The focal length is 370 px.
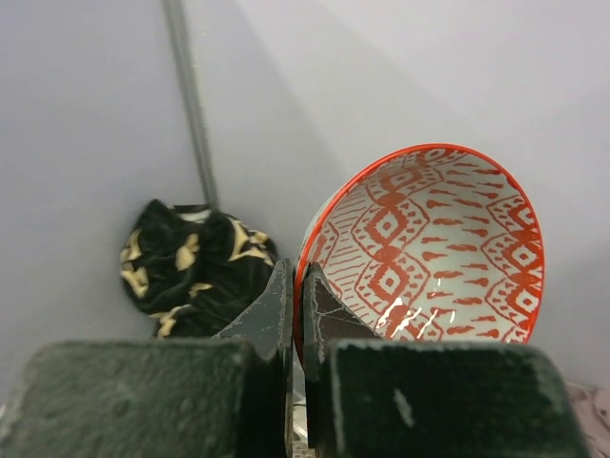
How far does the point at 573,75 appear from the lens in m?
0.519

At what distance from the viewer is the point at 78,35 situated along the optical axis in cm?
64.9

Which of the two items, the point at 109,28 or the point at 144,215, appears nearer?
the point at 109,28

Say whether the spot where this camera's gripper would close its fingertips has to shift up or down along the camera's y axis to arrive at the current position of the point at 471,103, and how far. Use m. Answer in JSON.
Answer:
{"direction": "up", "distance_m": 0.223}

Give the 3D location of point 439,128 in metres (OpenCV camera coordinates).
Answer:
(0.235, -0.177, 0.646)

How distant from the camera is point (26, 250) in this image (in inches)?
26.23

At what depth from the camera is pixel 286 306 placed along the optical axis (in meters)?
0.097

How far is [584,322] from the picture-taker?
689mm

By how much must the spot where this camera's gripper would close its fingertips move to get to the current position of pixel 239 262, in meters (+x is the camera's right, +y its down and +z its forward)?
(-0.145, 0.057, 0.692)

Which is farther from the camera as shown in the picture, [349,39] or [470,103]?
[349,39]

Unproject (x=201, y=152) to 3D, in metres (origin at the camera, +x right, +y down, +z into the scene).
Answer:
(-0.265, -0.200, 0.954)

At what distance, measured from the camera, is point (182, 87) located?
2.832 ft

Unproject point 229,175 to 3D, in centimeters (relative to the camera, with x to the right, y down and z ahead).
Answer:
(-19.7, -14.3, 96.9)

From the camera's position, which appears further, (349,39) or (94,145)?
(94,145)

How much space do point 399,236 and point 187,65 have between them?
819 millimetres

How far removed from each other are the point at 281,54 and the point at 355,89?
0.549ft

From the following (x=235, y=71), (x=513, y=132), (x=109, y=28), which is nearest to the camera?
(x=513, y=132)

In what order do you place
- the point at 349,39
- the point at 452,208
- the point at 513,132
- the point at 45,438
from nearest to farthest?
the point at 45,438 < the point at 452,208 < the point at 513,132 < the point at 349,39

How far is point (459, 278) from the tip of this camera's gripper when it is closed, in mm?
90

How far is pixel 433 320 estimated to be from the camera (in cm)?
18.7

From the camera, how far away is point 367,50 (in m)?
0.640

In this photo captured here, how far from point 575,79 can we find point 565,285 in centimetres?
36.1

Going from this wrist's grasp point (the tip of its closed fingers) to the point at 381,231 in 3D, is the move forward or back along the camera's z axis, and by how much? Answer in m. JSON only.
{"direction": "forward", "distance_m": 0.031}

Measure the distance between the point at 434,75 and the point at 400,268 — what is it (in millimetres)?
527

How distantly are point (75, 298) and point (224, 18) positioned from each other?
654mm

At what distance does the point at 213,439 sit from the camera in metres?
0.029
